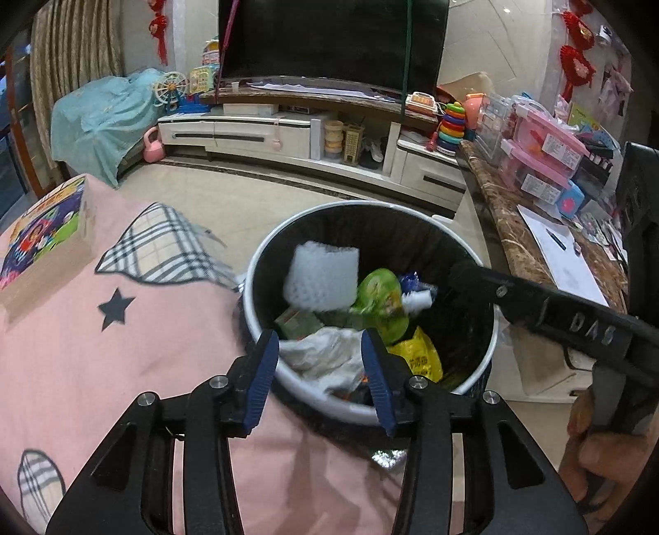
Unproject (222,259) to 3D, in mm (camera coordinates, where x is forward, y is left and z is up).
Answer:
(273, 107, 13)

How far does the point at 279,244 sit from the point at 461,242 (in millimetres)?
170

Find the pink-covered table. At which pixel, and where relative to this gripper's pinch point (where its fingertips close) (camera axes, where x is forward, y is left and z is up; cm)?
(124,362), offset (2.0, 15.5, -3.9)

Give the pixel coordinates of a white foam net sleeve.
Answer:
(321,276)

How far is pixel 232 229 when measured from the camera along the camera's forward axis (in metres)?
1.02

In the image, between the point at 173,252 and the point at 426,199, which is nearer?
the point at 173,252

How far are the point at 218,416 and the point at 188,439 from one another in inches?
0.53

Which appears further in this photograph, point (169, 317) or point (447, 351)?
point (447, 351)

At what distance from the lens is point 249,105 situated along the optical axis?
1.10 meters

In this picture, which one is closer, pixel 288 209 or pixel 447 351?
pixel 447 351

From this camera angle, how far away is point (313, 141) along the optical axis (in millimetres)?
1113

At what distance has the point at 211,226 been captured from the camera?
40.26 inches

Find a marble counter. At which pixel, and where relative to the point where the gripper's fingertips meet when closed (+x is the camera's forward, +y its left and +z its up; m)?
[511,235], offset (0.197, -0.322, 0.094)

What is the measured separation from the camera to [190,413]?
0.06 meters

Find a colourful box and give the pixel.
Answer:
(45, 231)

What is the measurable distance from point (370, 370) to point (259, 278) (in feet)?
0.39

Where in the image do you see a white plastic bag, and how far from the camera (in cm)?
(325,358), 16.9 cm

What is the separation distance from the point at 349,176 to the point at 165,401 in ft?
3.99

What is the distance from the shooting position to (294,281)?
0.728 ft

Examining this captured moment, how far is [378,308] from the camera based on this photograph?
230mm

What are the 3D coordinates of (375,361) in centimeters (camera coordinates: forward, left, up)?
(9.5, -2.3, -3.6)

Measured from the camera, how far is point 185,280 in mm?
206
